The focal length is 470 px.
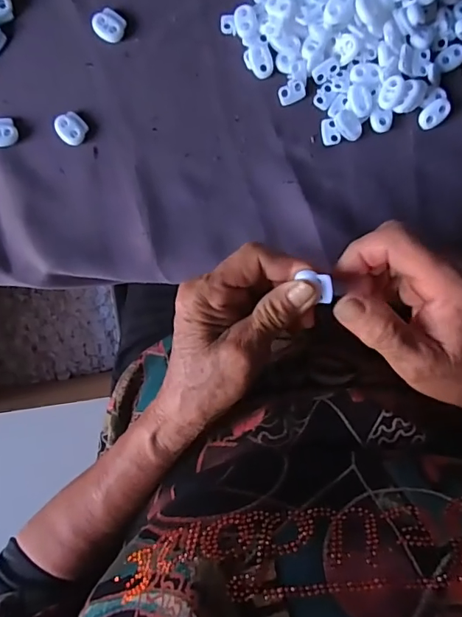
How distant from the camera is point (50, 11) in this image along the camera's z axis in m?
0.335

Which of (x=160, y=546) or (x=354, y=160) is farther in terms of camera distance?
(x=354, y=160)

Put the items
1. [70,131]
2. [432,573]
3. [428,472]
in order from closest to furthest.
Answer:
1. [432,573]
2. [428,472]
3. [70,131]

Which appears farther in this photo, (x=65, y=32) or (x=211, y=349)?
(x=65, y=32)

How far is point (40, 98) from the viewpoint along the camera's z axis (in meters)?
0.334

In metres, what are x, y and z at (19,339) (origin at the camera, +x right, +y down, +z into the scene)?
(-0.365, 0.054, 0.813)

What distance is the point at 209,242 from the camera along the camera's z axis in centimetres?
33.8

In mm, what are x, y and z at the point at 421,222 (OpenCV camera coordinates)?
(136, -61, 342)

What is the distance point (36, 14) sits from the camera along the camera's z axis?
334 mm

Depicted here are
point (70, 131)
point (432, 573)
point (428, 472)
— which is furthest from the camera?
point (70, 131)

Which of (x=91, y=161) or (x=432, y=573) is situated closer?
(x=432, y=573)

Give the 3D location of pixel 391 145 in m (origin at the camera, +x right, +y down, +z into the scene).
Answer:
(0.114, -0.115, 0.342)

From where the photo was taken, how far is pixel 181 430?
0.266 m

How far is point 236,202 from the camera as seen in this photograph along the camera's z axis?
1.105 ft

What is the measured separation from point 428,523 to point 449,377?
0.241 feet

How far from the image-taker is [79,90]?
13.16 inches

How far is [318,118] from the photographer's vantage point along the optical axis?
1.119 ft

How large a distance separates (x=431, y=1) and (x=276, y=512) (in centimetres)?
33.5

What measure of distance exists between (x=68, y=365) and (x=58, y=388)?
0.042 meters

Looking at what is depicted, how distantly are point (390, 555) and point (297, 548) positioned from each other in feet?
0.130

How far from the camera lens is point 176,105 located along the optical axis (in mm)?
335

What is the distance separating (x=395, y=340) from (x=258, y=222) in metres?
0.140

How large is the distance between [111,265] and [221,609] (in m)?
0.226
